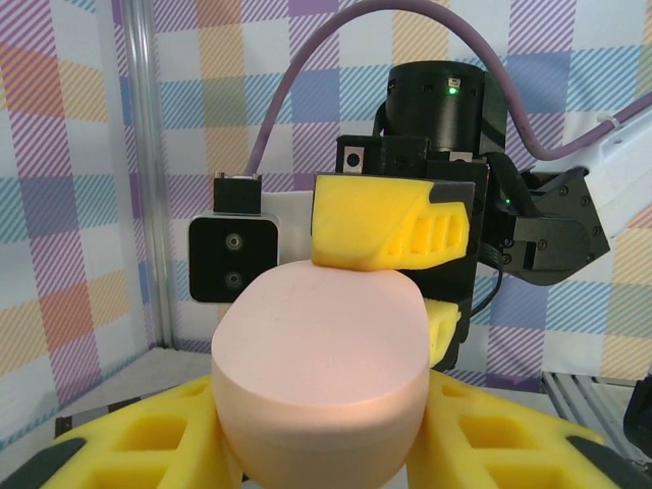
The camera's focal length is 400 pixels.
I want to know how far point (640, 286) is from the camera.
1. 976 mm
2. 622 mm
2. 622 mm
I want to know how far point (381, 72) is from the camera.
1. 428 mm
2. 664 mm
2. 664 mm
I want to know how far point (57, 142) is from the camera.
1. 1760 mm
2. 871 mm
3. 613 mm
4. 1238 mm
3. 613 mm
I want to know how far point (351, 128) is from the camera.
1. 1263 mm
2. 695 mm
2. 695 mm
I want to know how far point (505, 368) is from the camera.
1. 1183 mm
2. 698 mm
2. 698 mm
